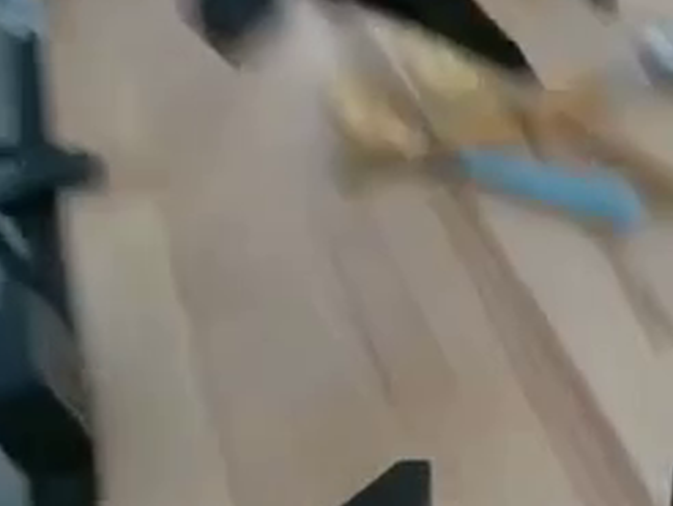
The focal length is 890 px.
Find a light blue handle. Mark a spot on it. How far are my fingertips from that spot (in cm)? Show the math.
Where the fingertips would meet: at (556, 491), depth: about 10.9 cm
Light blue handle: at (584, 190), depth: about 41.3 cm
Forward = object depth - fingertip depth = 41.3 - 10.9 = 30.4 cm
Right of the fingertips: about 4.2 cm
Down from the fingertips: about -8.9 cm
Straight-line distance = sqrt(forward^2 + right^2 + down^2) = sqrt(30.4^2 + 4.2^2 + (-8.9)^2) = 32.0 cm
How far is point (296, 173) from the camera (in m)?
0.43
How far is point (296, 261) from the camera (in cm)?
39.1
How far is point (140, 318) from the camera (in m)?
0.37
